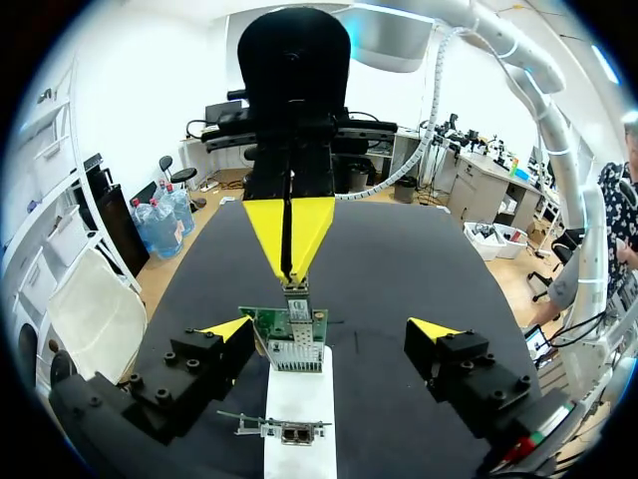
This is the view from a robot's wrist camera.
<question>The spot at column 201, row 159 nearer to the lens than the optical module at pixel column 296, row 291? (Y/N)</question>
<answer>N.</answer>
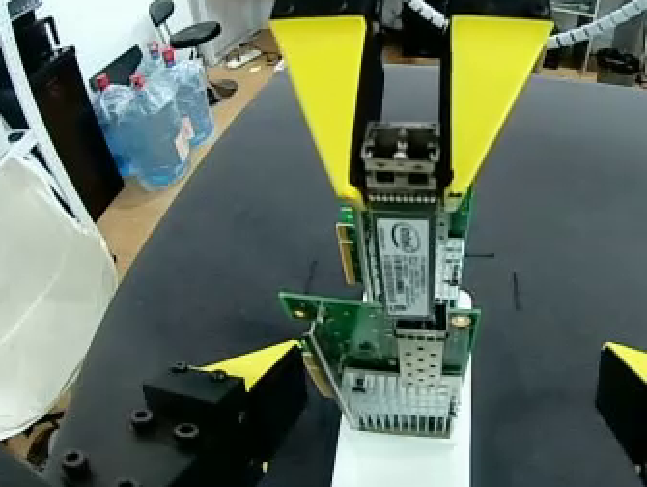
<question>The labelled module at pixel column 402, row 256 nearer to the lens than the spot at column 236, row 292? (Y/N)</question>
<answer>Y.</answer>
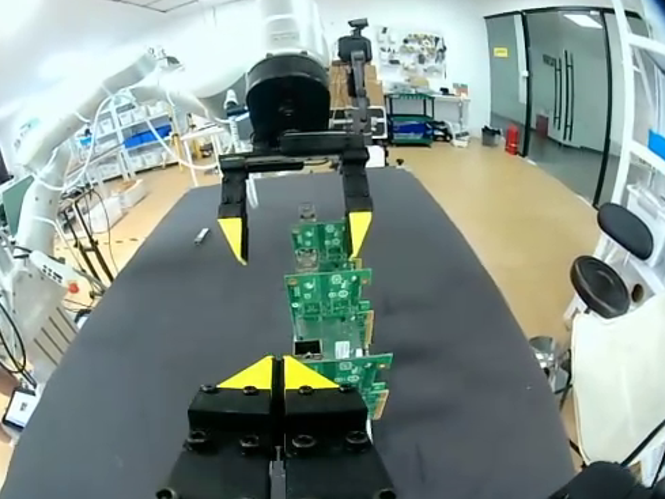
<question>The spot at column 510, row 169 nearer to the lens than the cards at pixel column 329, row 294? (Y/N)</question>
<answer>N.</answer>
